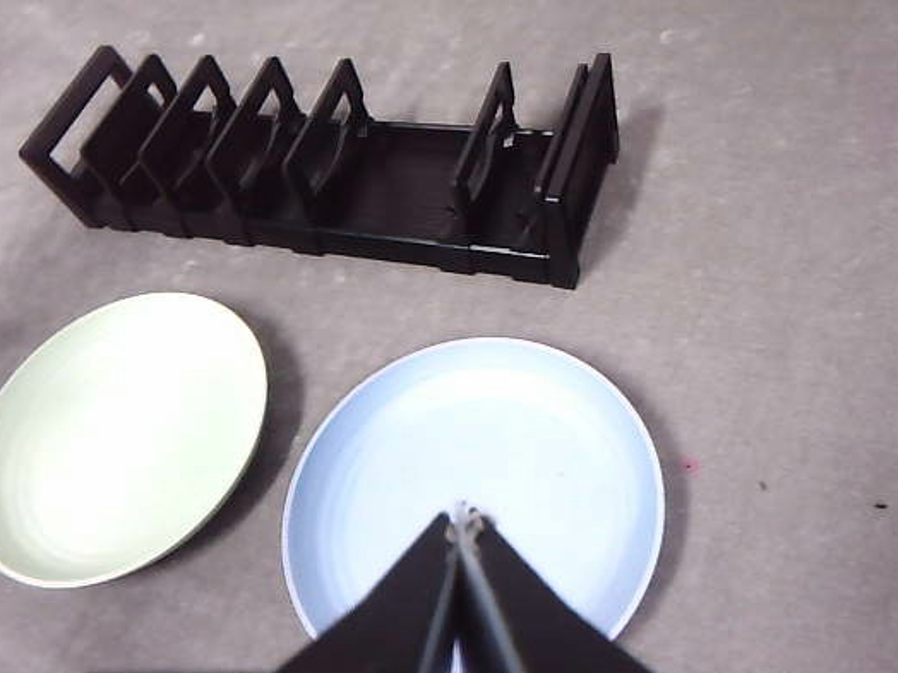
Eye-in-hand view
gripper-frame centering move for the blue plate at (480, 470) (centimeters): 0.8 to the right / 13.0 down
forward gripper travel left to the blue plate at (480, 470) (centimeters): 26.9
